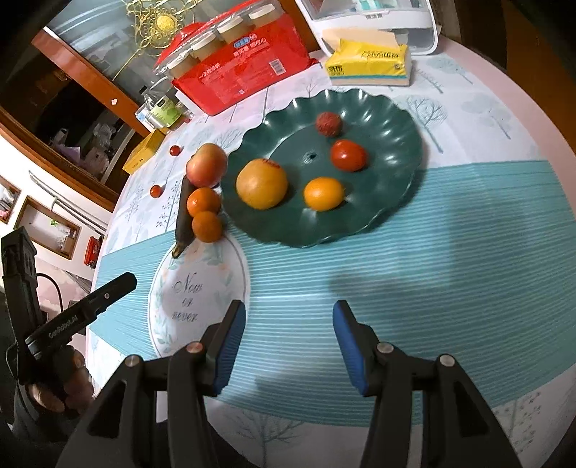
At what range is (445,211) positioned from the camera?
0.528 ft

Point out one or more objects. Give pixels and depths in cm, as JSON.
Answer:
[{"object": "big yellow-orange fruit", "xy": [262, 183], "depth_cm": 20.8}, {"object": "bumpy red lychee", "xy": [328, 124], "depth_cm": 22.0}, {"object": "dark green plate", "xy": [392, 119], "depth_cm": 20.1}, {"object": "red tomato", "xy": [348, 154], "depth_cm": 19.3}]

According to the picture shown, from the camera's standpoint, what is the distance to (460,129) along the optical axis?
0.576 feet

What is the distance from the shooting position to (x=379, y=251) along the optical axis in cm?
17.8

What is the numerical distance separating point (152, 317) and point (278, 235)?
9.61 inches

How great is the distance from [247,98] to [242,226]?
1.273ft

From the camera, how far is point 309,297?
0.191m

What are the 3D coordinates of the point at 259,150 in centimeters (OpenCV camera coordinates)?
(-4.3, -13.8, 28.8)

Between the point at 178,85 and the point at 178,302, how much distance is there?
0.463 metres

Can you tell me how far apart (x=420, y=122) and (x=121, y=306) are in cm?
58.7

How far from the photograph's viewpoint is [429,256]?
0.156 metres

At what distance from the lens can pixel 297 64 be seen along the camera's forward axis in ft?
1.181

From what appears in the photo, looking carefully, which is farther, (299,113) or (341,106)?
(299,113)

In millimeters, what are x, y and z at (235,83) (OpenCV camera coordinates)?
(-118, -364, 378)

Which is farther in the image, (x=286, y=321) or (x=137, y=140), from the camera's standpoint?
(x=137, y=140)

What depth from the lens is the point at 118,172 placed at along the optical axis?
1163mm

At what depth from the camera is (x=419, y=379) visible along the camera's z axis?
0.204 feet

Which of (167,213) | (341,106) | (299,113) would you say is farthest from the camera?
(167,213)
